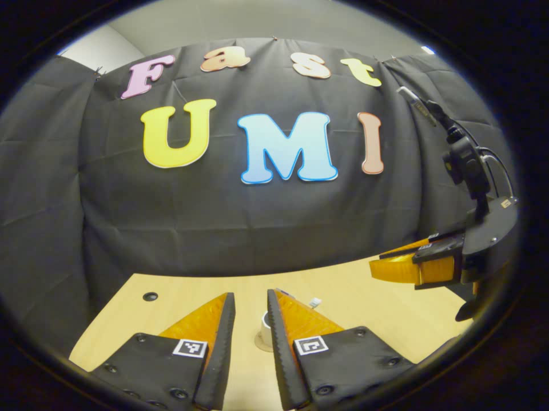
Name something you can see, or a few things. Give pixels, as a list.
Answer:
- wooden desktop (378, 319)
- white cup (265, 326)

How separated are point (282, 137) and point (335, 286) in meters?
0.628

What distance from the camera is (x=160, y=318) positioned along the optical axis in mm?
358

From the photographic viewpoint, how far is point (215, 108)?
1.874 ft

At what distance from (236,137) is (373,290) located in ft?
2.574

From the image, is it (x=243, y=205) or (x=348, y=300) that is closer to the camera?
(x=348, y=300)

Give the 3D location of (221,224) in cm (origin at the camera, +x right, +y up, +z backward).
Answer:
(-19.8, -8.1, -65.5)

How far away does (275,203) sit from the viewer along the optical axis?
67.1 cm

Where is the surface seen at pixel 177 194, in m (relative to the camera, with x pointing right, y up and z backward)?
(-0.354, 0.049, -0.604)

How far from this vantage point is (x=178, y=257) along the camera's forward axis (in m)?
0.646

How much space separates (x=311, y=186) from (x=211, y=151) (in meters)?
0.394

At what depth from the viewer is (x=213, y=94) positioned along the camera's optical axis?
558 millimetres

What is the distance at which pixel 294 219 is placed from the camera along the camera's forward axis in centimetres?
69.5

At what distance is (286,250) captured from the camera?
2.345 feet

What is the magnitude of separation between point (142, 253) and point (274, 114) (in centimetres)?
85.1

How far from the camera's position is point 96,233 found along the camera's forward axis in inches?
21.69

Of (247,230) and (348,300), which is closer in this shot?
(348,300)
